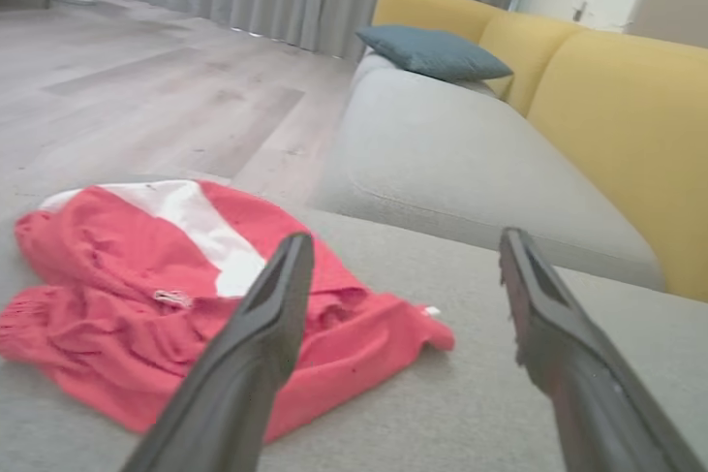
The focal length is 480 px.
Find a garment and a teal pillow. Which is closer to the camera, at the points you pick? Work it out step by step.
Garment: pixel (147, 252), depth ≈ 30.8 cm
Teal pillow: pixel (431, 53), depth ≈ 170.9 cm
Comparison: 30.8 < 170.9
Closer to the camera: garment
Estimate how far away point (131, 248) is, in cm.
31.0
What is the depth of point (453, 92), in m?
1.482
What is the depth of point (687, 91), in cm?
89.1
